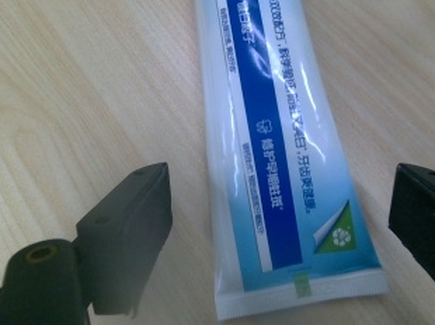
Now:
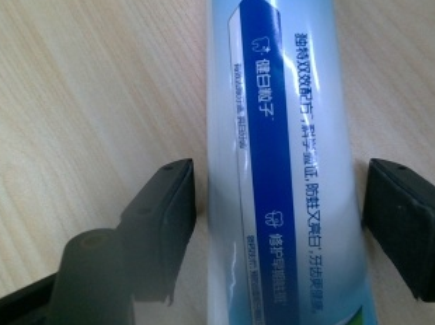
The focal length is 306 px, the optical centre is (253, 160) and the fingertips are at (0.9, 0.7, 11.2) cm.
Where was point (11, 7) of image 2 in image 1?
[24, 2]
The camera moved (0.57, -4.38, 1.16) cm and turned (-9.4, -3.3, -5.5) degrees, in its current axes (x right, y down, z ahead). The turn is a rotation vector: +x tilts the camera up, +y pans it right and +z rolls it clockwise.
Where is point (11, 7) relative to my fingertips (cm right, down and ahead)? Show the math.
Same point in image 1: (24, 2)
Lens distortion: small
Corrected for the turn = (24, 2) rotated by (9.4, 3.3, 5.5) degrees = (47, -83)
Disparity in y = -83 - 7 = -90 px
Pixels from centre = -83 - 160 = -243 px
Depth = (focal length * move down - pixels from centre * move ahead) / disparity = (306 * (-4.38) - (-243) * 1.16) / (-90) = (-1340.28 - (-281.88)) / (-90) = -1058.4 / (-90) = 11.8 cm
Right of the camera = (x - centre x) * depth / focal length = (11 - 253) * 11.8 / 306 = -9.3 cm
Down from the camera = (y - centre y) * depth / focal length = (7 - 160) * 11.8 / 306 = -5.9 cm
From the fingertips = (right, down, depth) - fingertips = (-9.3, -5.9, 11.8) - (0.9, 0.7, 11.2) = (-10.2, -6.6, 0.6) cm
Would closing now pinch that exact spot? no
